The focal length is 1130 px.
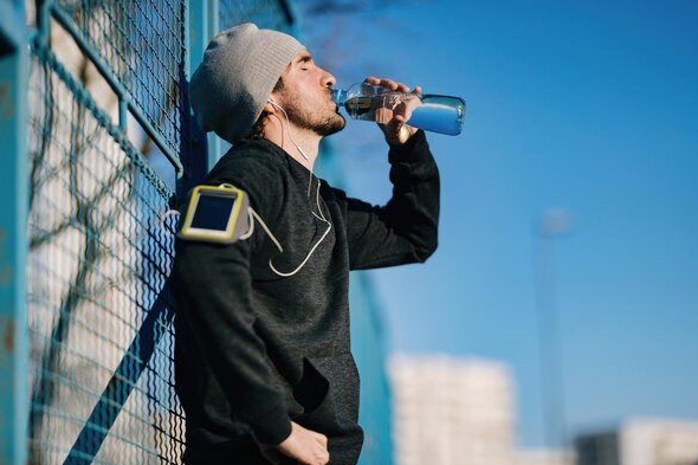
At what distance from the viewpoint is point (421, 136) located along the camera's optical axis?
375 cm

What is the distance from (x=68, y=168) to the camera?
3.02m

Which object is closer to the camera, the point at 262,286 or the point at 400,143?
the point at 262,286

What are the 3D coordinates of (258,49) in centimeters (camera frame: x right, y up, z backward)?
(-27, 54, -333)

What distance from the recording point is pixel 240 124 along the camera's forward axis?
3.29 meters

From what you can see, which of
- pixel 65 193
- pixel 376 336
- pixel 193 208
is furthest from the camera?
pixel 376 336

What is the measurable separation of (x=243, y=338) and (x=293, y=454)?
0.30 metres

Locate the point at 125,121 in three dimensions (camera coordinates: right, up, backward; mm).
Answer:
(-574, 286, -2921)

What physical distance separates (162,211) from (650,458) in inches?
1173

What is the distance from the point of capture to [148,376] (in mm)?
3082

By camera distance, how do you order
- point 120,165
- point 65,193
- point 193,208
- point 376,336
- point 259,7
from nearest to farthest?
1. point 193,208
2. point 120,165
3. point 65,193
4. point 259,7
5. point 376,336

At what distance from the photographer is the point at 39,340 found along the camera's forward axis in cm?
290

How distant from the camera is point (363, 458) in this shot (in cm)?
627

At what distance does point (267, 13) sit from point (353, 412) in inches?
96.3

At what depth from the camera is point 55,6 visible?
2.42 meters

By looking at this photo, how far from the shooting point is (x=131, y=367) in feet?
9.78

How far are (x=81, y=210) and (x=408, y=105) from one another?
129 centimetres

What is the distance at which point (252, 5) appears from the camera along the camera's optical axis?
4652mm

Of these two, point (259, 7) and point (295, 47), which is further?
point (259, 7)

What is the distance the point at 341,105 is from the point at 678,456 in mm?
28367

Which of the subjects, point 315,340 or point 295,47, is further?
point 295,47

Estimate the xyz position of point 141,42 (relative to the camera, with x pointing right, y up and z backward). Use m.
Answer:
(-0.58, 0.53, -3.16)

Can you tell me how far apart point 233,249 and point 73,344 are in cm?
119
